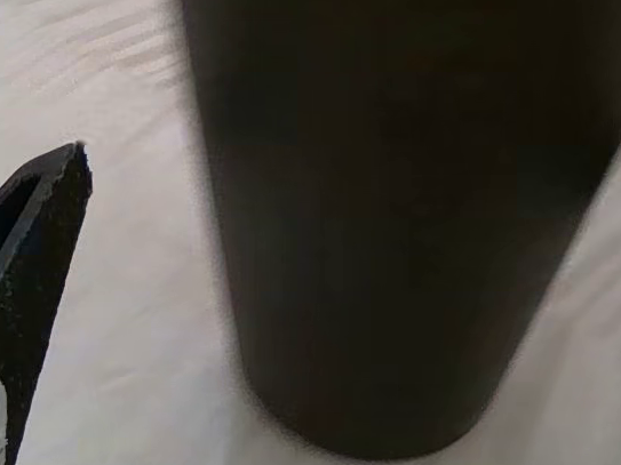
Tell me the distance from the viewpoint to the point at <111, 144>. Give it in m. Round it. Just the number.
0.25
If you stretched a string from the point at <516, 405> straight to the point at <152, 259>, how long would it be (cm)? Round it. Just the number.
11
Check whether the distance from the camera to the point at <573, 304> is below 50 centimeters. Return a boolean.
true
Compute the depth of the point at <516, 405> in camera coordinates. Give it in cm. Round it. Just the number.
19
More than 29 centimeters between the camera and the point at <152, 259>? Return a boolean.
false
